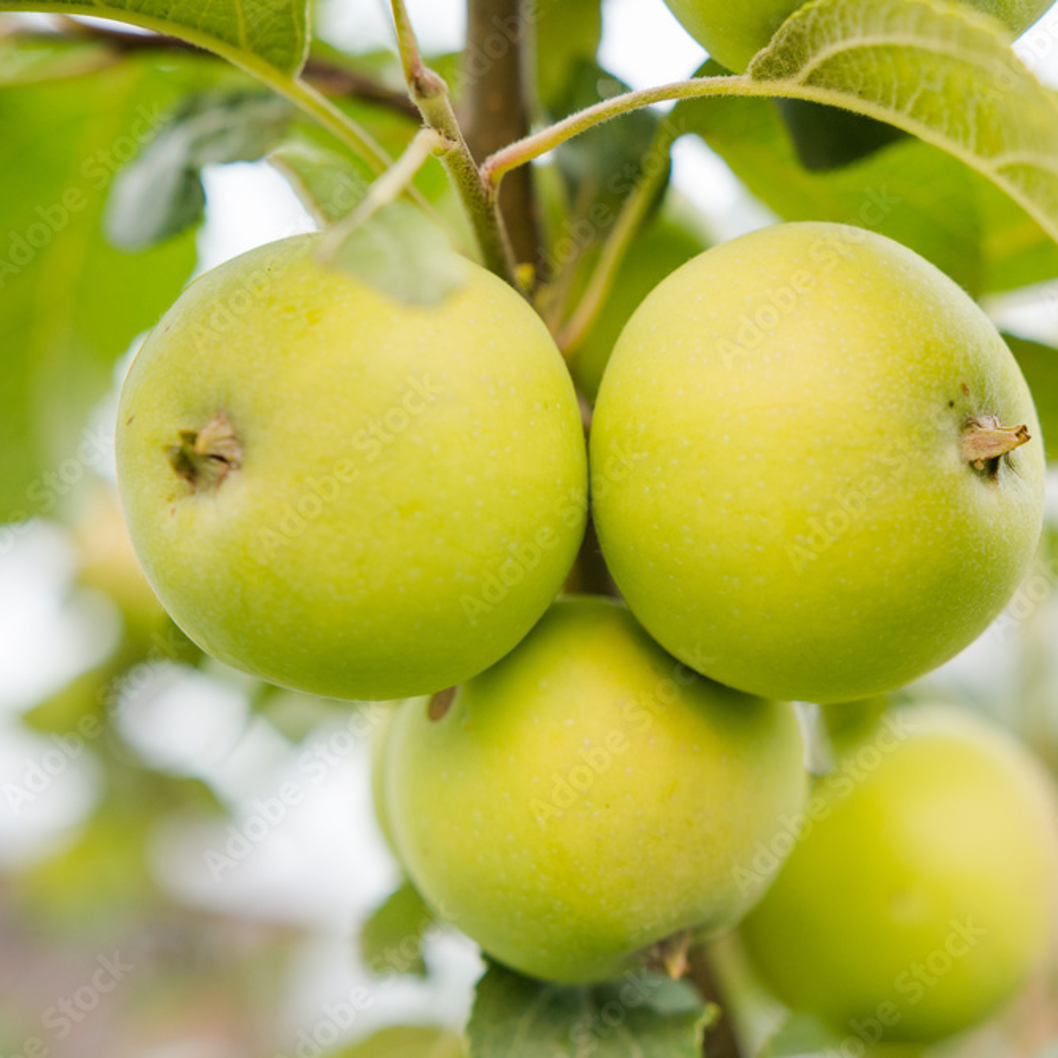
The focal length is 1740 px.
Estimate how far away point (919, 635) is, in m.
0.221
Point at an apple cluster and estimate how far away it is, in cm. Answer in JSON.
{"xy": [719, 554], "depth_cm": 21.6}
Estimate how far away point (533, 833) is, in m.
0.236
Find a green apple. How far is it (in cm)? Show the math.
Position in the image: (812, 467)
Opposite edges: (765, 229), (860, 695)
Size in the image = √((860 - 765)² + (695 - 229)²) = 476 px
Real size ≈ 5.9 cm
Distance = focal length × real size / size in the image = 1740 × 5.9 / 476 = 21.6 cm
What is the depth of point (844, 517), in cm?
21.1
